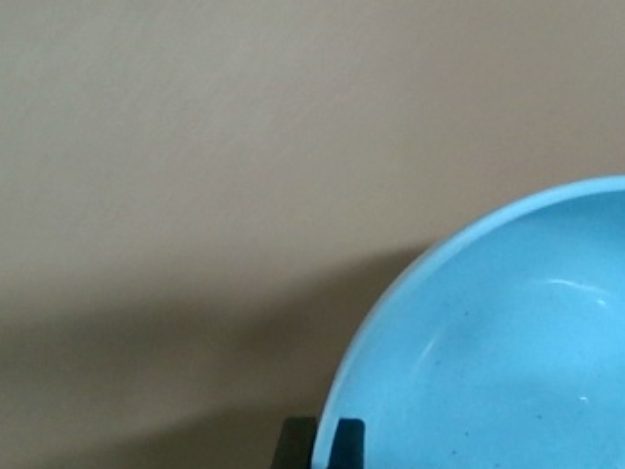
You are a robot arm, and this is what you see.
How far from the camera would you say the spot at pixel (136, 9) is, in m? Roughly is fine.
0.22 metres

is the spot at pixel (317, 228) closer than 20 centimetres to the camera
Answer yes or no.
No

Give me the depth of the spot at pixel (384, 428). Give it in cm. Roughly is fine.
17 centimetres

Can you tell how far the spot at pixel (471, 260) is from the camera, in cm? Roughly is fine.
16 centimetres

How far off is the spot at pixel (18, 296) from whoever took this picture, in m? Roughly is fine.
0.22 metres

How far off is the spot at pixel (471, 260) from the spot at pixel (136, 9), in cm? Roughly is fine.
13 centimetres

